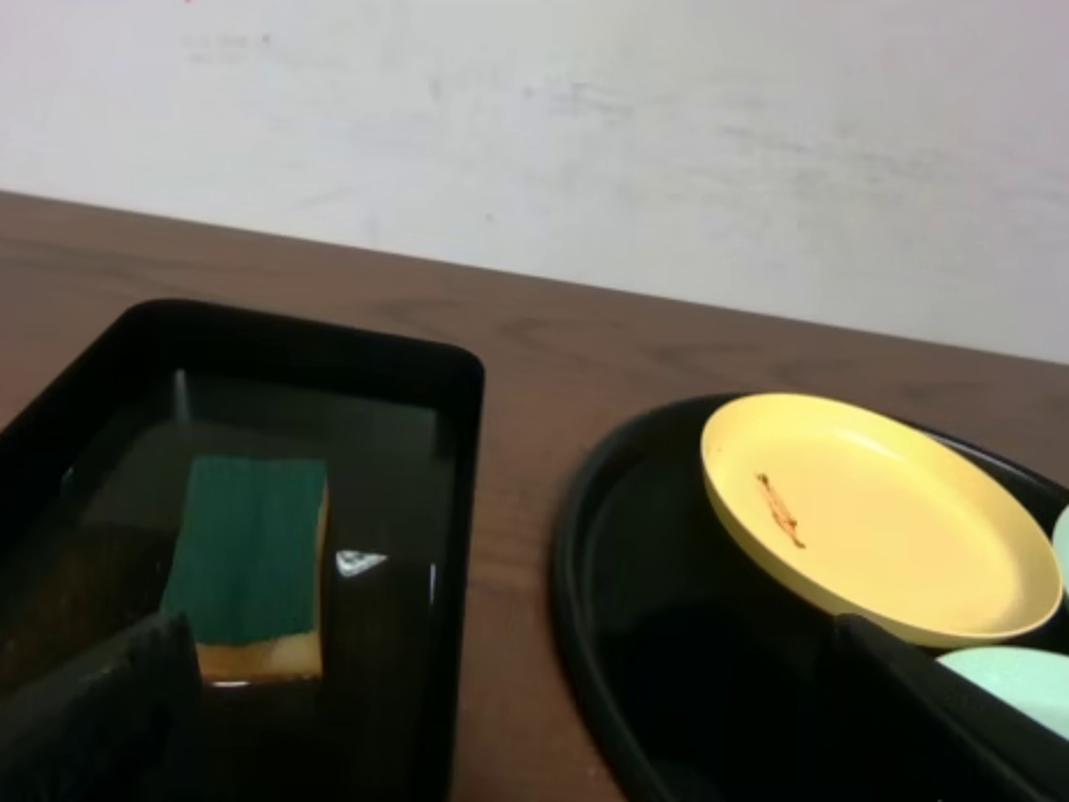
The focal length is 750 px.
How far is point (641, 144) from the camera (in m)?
0.57
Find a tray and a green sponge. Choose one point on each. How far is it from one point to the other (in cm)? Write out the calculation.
Tray: at (19, 574), depth: about 28.0 cm
Green sponge: at (249, 547), depth: about 27.8 cm
Offset in the image plane: about 9.0 cm
Depth offset = 28.0 - 27.8 = 0.2 cm
Distance = sqrt(offset in the image plane^2 + depth offset^2) = sqrt(9.0^2 + 0.2^2) = 9.0 cm
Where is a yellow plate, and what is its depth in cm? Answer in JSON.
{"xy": [862, 512], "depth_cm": 40.8}
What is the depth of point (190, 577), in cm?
26.2
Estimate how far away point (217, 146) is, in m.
0.57
